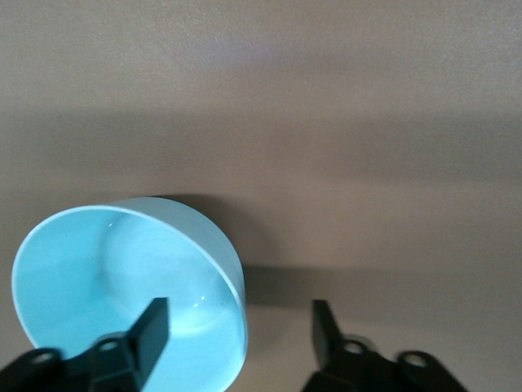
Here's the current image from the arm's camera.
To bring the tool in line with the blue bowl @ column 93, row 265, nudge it left.
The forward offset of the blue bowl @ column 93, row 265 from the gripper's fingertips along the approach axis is 0.029 m.
